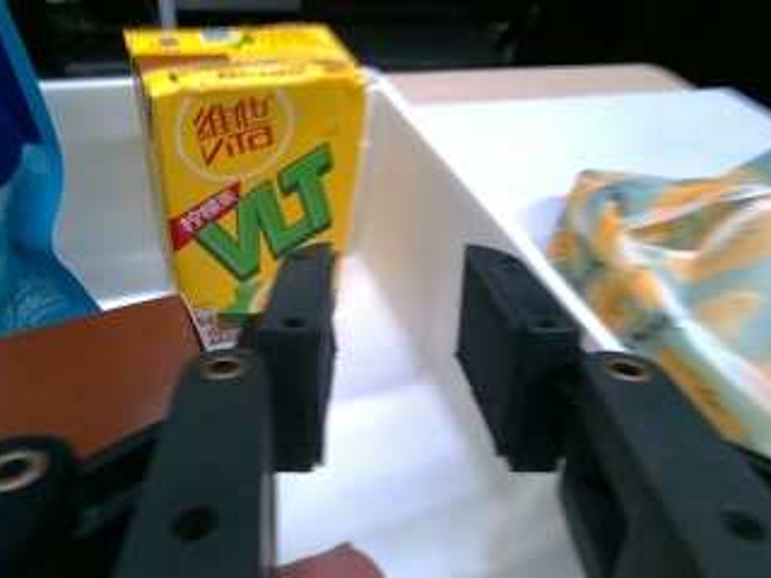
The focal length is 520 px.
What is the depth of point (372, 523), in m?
0.172
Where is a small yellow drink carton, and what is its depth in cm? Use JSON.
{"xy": [251, 95], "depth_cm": 14.3}
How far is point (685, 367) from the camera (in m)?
0.170
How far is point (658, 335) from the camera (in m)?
0.176
